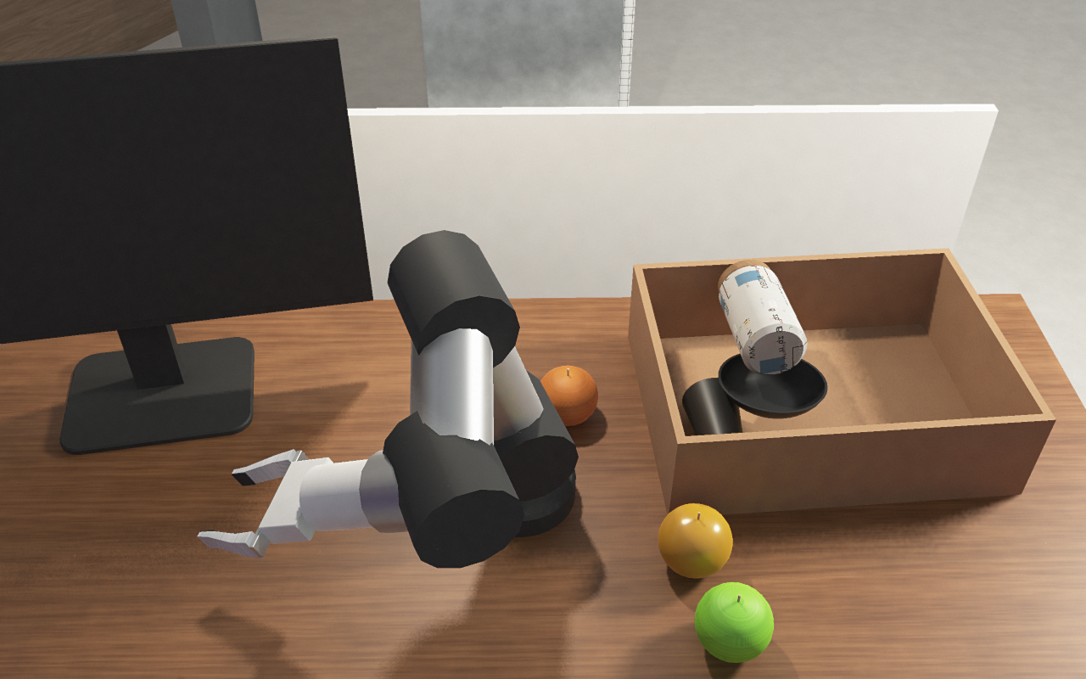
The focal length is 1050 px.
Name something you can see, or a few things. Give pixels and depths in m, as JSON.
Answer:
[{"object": "jar", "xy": [761, 318], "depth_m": 1.178}]

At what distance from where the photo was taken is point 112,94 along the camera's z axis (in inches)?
40.29

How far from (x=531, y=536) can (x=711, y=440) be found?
22.2cm

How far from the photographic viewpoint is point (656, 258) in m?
1.70

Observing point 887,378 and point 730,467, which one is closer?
point 730,467

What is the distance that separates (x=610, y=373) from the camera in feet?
4.34

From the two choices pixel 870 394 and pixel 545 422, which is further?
pixel 870 394

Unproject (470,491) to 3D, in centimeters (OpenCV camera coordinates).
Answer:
(-5.7, 12.0, 83.0)

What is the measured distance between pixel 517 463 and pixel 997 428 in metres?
0.50

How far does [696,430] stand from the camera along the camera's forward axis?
3.921ft

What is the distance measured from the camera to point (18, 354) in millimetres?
1347

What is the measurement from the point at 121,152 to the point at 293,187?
0.17 m

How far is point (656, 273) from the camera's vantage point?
1294 millimetres

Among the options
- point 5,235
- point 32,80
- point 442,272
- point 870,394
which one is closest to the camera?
point 442,272

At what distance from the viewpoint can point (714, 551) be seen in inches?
41.32

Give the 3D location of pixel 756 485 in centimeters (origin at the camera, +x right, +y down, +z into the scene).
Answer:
(22.9, 15.7, 112.6)

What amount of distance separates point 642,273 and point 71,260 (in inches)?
25.48

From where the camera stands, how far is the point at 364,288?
1236mm
